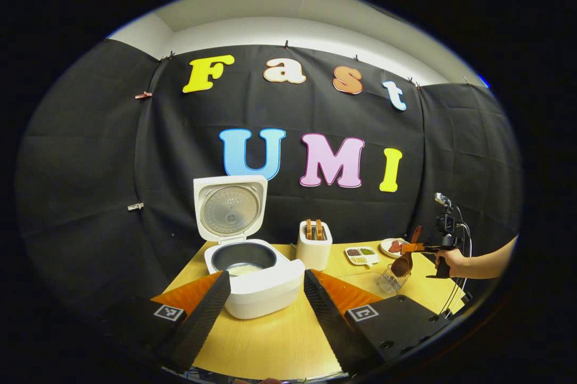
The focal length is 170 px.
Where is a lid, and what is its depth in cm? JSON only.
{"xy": [229, 195], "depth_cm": 52.7}
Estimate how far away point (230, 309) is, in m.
0.348
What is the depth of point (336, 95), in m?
0.747
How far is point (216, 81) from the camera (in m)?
0.720
